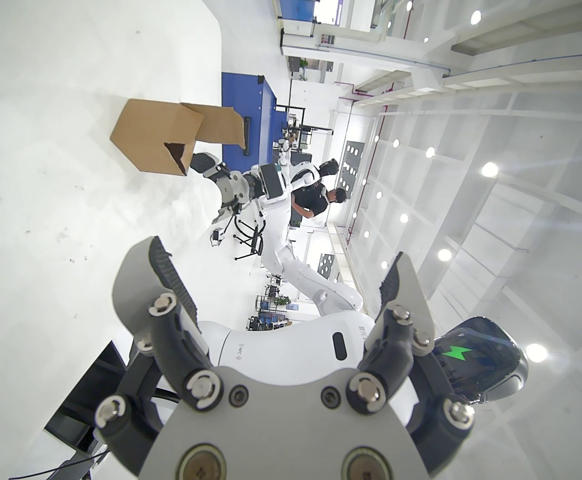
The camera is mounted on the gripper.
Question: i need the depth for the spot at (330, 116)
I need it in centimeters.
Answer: 698.7

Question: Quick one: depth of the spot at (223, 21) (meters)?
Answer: 2.244

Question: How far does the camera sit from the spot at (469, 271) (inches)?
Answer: 153.9

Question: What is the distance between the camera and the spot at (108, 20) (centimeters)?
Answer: 24.9

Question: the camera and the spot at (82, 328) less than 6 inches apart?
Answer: No

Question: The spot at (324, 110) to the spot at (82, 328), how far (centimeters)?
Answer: 819.2

